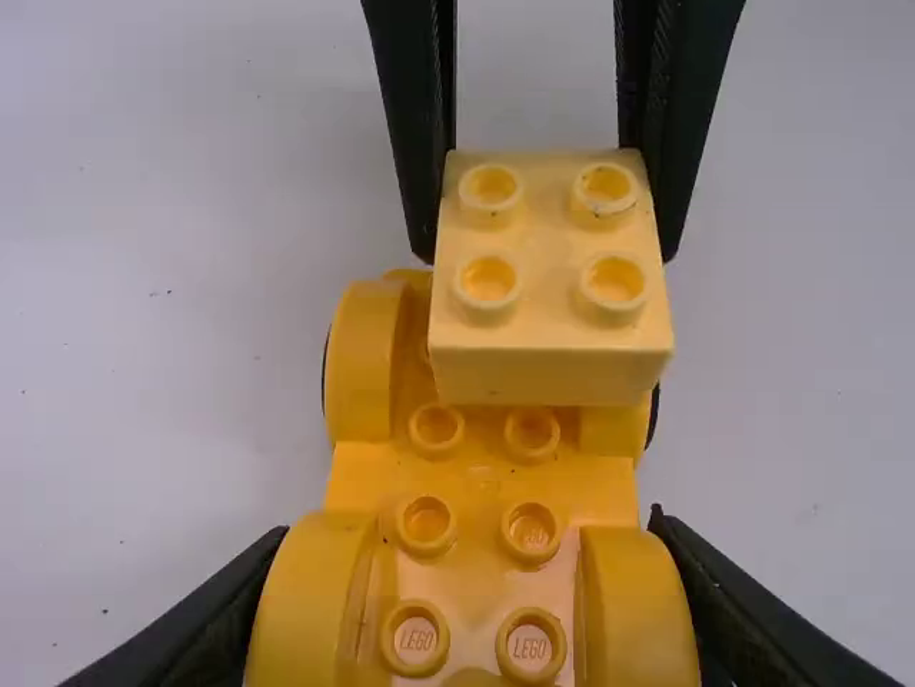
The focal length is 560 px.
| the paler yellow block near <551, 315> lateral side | Right. |
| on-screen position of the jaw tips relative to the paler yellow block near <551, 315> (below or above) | Below. |
